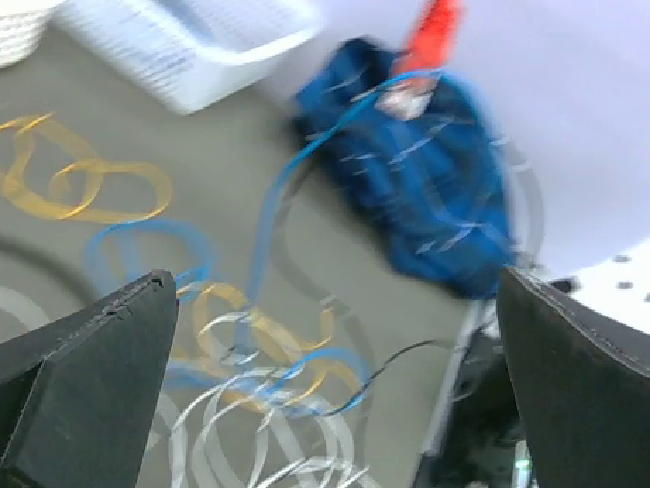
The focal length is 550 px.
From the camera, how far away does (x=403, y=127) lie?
24.57 inches

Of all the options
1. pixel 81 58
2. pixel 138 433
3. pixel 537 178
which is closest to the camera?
pixel 138 433

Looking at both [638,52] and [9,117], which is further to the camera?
[638,52]

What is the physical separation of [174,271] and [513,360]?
368 mm

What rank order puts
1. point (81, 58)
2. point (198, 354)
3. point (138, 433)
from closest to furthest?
point (138, 433) → point (198, 354) → point (81, 58)

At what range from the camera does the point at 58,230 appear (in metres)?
0.433

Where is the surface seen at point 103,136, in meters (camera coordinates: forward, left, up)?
(0.530, 0.215, 0.105)

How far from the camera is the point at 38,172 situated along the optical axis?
46.2 cm

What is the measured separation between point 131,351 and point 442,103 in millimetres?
604

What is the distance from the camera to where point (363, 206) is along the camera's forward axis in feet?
2.038

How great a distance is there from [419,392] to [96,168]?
35.5cm

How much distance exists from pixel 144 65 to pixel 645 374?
1.985 ft

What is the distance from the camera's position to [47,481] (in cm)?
8.7

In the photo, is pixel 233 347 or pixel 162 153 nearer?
pixel 233 347

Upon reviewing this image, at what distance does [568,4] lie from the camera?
0.599 m

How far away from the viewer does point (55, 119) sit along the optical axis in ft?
1.685

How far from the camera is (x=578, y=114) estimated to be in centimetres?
65.0

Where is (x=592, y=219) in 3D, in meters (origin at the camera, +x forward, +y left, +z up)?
(0.705, -0.346, 0.032)

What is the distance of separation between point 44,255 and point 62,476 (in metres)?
0.363

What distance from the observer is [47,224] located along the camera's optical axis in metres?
0.431

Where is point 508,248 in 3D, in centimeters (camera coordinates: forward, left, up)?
(64.2, -21.4, -0.5)

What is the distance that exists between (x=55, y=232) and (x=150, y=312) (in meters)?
0.347
